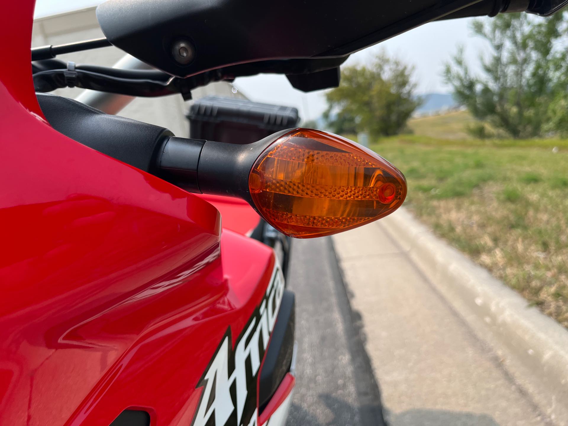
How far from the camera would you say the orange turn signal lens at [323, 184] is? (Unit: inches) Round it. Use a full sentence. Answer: The estimated depth of the orange turn signal lens at [323, 184] from the camera is 11 inches.
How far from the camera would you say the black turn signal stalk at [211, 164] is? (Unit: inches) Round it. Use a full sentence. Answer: The estimated depth of the black turn signal stalk at [211, 164] from the camera is 11 inches.
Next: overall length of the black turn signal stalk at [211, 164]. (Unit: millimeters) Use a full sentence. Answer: The object referred to as the black turn signal stalk at [211, 164] is roughly 82 millimeters long.
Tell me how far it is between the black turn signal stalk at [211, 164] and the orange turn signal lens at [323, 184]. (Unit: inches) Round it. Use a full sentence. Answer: The black turn signal stalk at [211, 164] and the orange turn signal lens at [323, 184] sit about 3 inches from each other.
